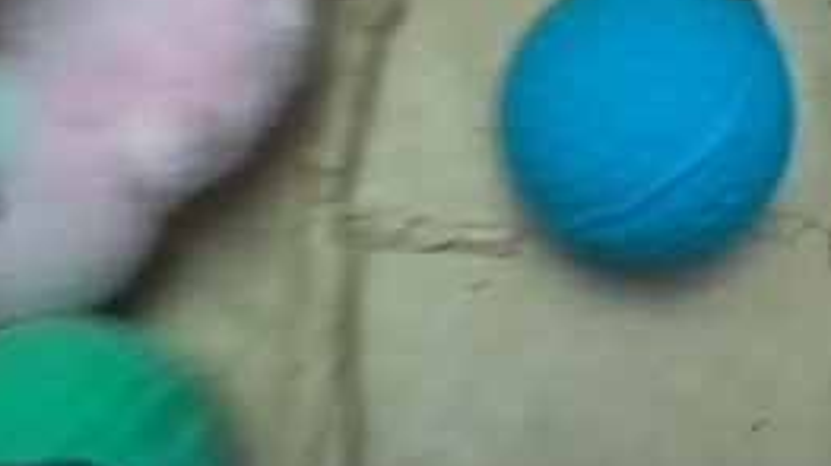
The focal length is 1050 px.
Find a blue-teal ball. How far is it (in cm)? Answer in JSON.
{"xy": [648, 112], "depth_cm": 12.9}
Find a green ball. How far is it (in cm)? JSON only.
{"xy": [68, 416], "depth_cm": 12.3}
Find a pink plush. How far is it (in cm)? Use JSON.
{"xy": [99, 90], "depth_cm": 13.2}
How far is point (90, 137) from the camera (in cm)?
13.0
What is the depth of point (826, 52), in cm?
16.8
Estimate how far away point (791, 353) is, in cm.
15.9
